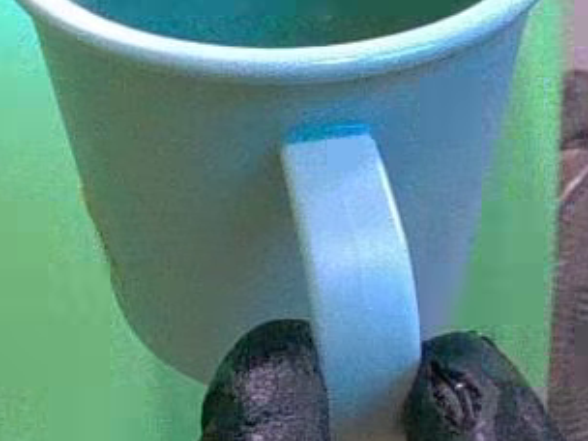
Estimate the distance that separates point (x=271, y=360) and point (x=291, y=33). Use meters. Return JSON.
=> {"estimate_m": 0.101}
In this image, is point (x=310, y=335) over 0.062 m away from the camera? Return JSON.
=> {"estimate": true}
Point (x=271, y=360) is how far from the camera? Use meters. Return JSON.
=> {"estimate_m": 0.085}
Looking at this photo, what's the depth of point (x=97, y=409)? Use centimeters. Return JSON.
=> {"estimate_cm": 38.0}
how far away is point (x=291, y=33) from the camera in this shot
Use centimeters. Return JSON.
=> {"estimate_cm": 17.0}
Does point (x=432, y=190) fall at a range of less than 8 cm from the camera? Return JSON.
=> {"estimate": false}
